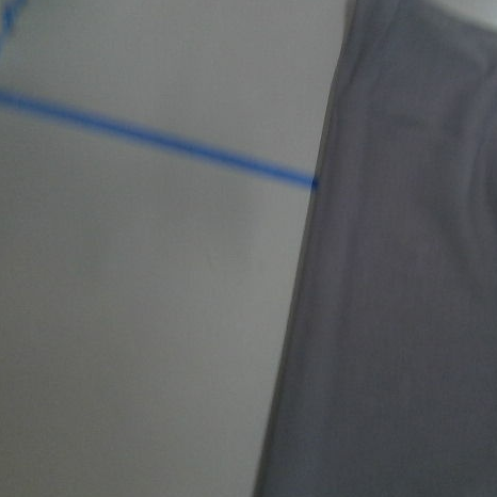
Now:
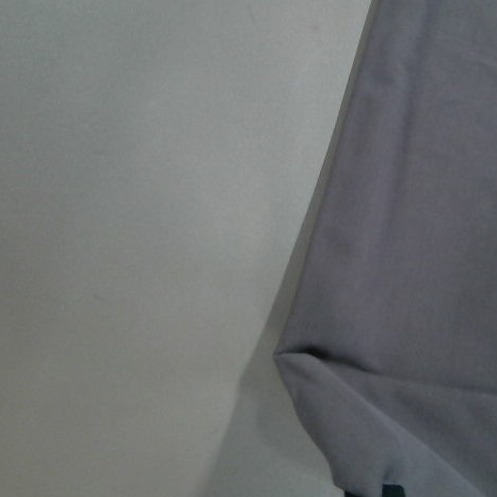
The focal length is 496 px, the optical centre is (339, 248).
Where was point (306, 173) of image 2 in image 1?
[261, 386]
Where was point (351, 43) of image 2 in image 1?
[289, 274]
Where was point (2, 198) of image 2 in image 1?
[28, 444]
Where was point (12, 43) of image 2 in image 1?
[21, 315]
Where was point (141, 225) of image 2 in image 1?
[138, 449]
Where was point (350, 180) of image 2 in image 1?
[295, 388]
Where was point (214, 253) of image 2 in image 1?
[196, 462]
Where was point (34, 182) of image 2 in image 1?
[52, 427]
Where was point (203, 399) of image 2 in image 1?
out of view
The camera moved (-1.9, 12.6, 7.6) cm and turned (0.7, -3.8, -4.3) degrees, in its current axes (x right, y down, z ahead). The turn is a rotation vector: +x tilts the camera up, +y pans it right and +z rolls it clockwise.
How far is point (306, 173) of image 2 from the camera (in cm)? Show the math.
Same point in image 1: (261, 386)
Lens distortion: small
Corrected for the turn = (261, 386) rotated by (-0.7, 3.8, 4.3) degrees = (284, 386)
Shift in y = 386 − 173 = 213 px
Pixels from centre = 386 − 248 = 138 px
Depth = (focal length × move down − pixels from centre × move ahead) / shift = (496 × 12.6 − 138 × 7.6) / 213 = (6249.6 − 1048.8) / 213 = 5200.8 / 213 = 24.4 cm
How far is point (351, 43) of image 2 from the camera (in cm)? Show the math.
Same point in image 1: (289, 274)
Lens distortion: small
Corrected for the turn = (289, 274) rotated by (-0.7, 3.8, 4.3) degrees = (320, 277)
Shift in y = 277 − 43 = 234 px
Pixels from centre = 277 − 248 = 29 px
Depth = (focal length × move down − pixels from centre × move ahead) / shift = (496 × 12.6 − 29 × 7.6) / 234 = (6249.6 − 220.4) / 234 = 6029.2 / 234 = 25.8 cm
